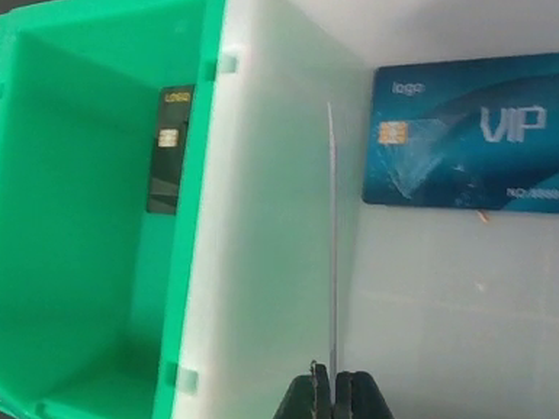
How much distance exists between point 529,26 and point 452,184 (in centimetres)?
5.8

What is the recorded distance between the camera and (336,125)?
0.201m

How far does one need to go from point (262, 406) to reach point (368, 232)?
0.252 feet

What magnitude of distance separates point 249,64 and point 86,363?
0.172m

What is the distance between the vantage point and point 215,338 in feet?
0.517

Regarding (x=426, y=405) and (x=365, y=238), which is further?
(x=365, y=238)

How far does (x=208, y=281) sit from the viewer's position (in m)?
0.158

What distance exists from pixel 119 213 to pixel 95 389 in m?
0.081

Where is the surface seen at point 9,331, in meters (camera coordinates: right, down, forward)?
(-0.110, 0.050, 0.237)

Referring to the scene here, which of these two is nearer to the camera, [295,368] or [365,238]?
[295,368]

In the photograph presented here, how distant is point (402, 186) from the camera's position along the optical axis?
0.208 m

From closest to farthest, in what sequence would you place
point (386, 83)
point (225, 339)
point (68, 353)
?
1. point (225, 339)
2. point (386, 83)
3. point (68, 353)

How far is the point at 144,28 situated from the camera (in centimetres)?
21.4

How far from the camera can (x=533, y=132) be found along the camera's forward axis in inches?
7.24

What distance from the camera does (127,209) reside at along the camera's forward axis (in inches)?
11.11

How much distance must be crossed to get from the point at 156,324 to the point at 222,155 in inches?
5.49

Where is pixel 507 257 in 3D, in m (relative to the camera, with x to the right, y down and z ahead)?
(0.077, 0.016, 0.186)

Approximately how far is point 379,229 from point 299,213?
42 millimetres

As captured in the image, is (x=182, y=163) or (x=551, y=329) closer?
(x=551, y=329)

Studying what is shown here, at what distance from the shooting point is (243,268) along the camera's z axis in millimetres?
164

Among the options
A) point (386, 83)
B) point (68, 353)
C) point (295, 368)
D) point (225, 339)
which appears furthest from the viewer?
point (68, 353)

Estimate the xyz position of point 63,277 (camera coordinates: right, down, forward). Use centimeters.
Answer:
(-9.5, 3.0, 25.7)

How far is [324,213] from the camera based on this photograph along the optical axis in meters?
0.198
